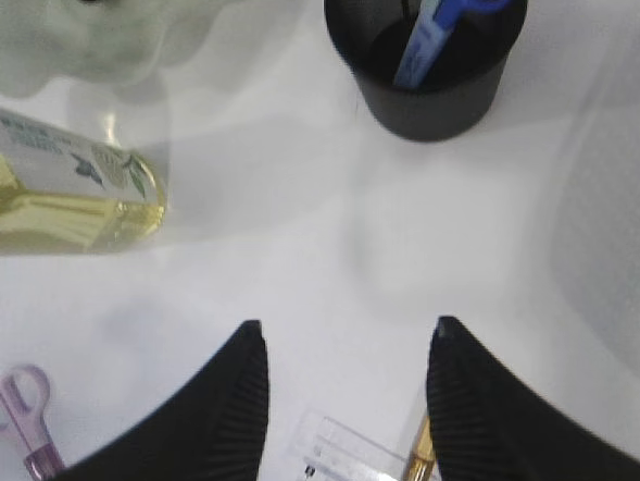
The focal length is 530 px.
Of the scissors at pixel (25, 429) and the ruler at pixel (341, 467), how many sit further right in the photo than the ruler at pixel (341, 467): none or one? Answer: none
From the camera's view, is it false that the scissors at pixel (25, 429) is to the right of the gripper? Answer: yes
